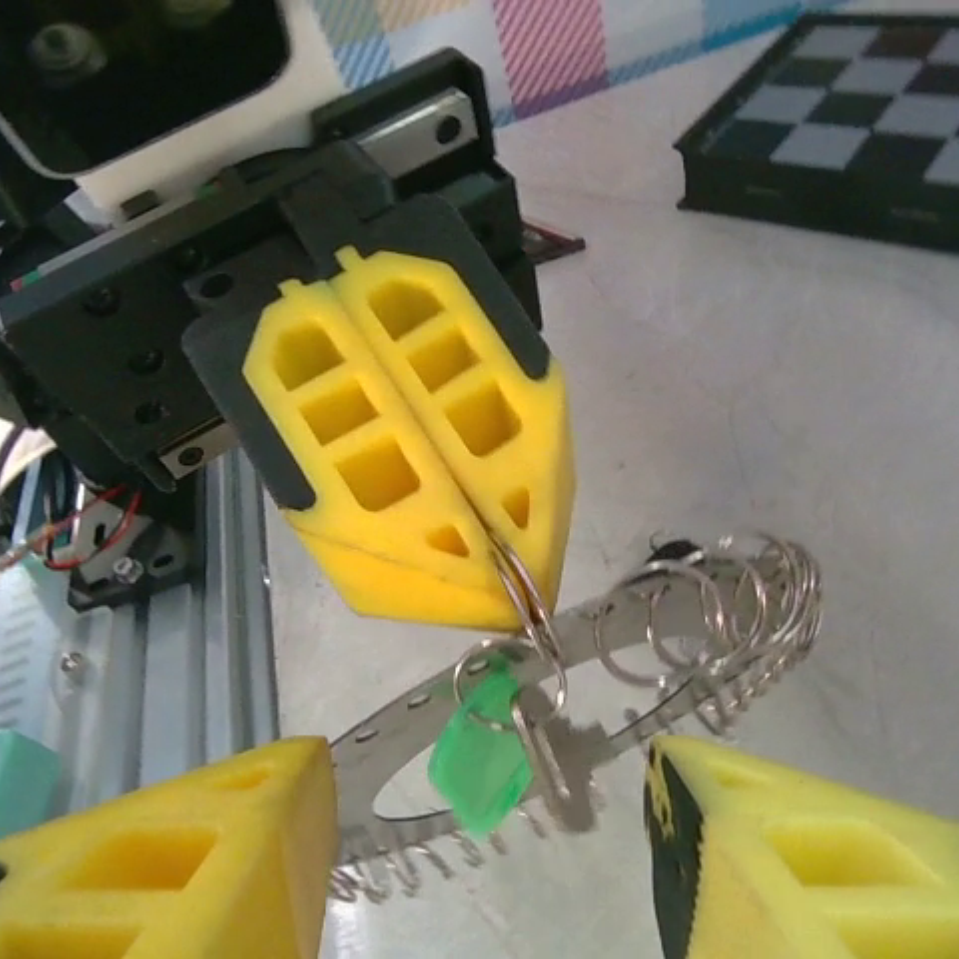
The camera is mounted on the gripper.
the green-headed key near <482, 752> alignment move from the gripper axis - left 0.1 centimeters; down 2.4 centimeters
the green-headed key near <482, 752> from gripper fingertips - 3.7 centimeters
